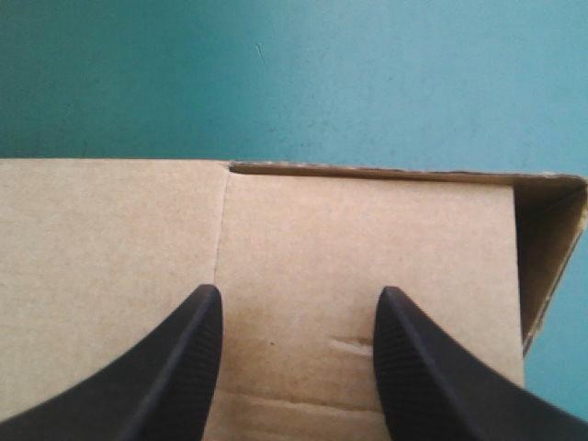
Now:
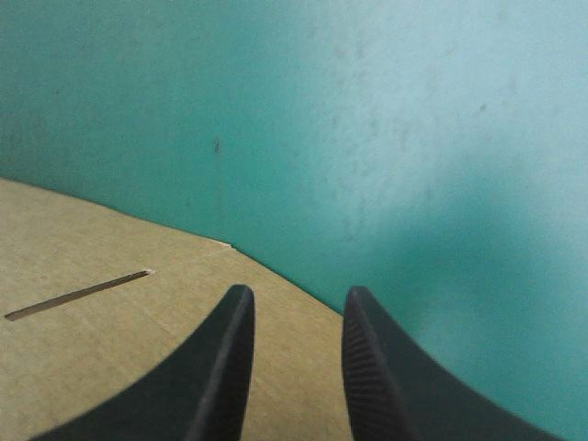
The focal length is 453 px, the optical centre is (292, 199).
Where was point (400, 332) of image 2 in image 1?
on the gripper
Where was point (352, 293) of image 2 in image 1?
on the gripper
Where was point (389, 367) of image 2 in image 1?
on the gripper
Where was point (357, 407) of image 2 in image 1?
on the gripper
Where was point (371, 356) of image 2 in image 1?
on the gripper
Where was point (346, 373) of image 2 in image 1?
on the gripper
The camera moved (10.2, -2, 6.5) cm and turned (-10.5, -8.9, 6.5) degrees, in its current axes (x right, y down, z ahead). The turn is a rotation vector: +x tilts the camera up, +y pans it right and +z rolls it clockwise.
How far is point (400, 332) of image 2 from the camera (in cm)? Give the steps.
In image 1: it moves with the camera, so can't triangulate
Estimated depth ≈ 9.4 cm
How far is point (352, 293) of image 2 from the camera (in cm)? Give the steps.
In image 1: it moves with the camera, so can't triangulate
Estimated depth ≈ 11.3 cm
